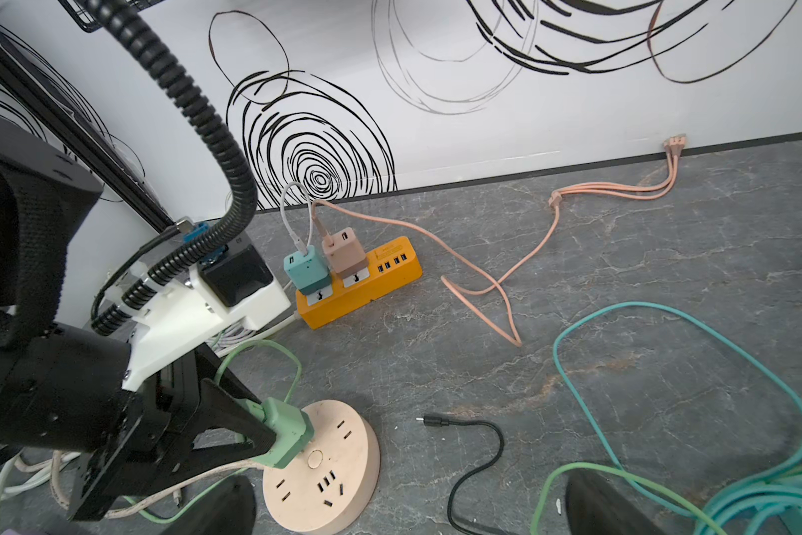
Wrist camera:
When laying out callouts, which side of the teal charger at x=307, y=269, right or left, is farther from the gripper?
left
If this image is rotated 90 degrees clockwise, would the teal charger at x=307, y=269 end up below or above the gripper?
above
